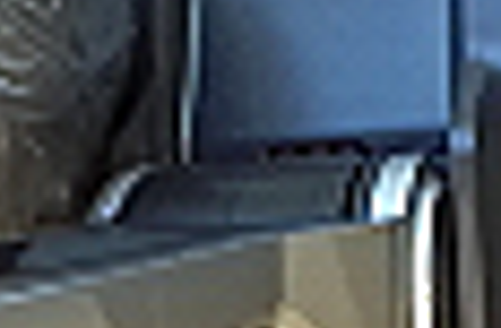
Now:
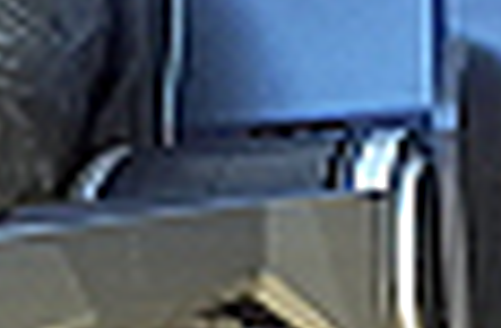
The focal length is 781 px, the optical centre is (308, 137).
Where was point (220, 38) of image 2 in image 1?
[238, 54]
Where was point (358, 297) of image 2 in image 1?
[375, 326]
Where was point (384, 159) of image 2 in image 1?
[401, 184]
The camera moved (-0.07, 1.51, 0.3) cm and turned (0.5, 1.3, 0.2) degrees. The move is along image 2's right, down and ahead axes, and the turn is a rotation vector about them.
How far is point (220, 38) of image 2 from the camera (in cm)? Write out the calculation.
Same point in image 1: (238, 54)
Lens distortion: small
With the camera's turn undone = (238, 54) rotated by (-0.5, -1.3, -0.2) degrees = (220, 61)
Disparity in y = 61 − 38 = 23 px
Pixels from centre = 61 − 137 = -76 px
Depth = (focal length × move down − pixels from centre × move ahead) ÷ disparity = (781 × 1.51 − (-76) × 0.3) ÷ 23 = (1179.31 − (-22.8)) ÷ 23 = 1202.11 ÷ 23 = 52.3 cm
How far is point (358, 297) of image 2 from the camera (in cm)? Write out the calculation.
Same point in image 1: (375, 326)
Lens distortion: small
With the camera's turn undone = (375, 326) rotated by (-0.5, -1.3, -0.2) degrees = (358, 333)
Disparity in y = 333 − 297 = 36 px
Pixels from centre = 333 − 137 = 196 px
Depth = (focal length × move down − pixels from centre × move ahead) ÷ disparity = (781 × 1.51 − 196 × 0.3) ÷ 36 = (1179.31 − 58.8) ÷ 36 = 1120.51 ÷ 36 = 31.1 cm
